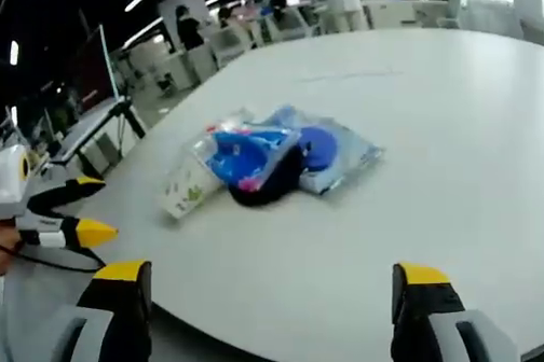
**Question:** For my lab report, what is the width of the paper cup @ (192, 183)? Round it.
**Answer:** Best guess: 6 cm.

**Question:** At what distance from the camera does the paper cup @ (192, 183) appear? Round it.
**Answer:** Close to 29 cm.

